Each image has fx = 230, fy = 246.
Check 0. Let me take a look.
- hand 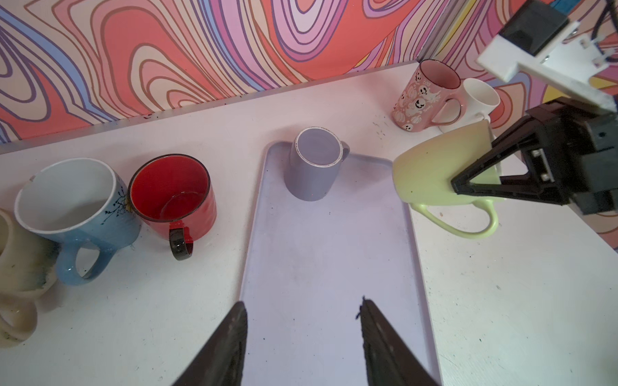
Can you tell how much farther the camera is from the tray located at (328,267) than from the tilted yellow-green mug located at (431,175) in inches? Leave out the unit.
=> 3.6
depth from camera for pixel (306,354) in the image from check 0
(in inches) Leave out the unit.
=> 11.5
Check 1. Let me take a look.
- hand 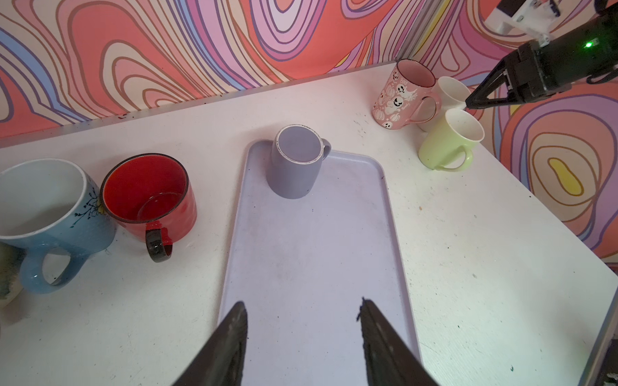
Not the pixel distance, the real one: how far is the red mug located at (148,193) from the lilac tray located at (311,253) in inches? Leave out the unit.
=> 9.9
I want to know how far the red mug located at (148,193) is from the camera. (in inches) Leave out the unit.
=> 12.6
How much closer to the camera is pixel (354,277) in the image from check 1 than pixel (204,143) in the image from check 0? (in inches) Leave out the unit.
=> 2.1
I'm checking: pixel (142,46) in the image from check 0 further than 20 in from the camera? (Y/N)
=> N.
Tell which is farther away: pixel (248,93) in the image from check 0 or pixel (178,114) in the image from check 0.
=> pixel (248,93) in the image from check 0
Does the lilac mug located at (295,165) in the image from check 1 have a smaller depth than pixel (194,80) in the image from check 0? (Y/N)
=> Y.
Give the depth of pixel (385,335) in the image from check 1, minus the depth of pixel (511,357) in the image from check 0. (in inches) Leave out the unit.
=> -10.7
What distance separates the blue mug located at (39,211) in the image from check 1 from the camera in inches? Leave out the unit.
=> 9.9
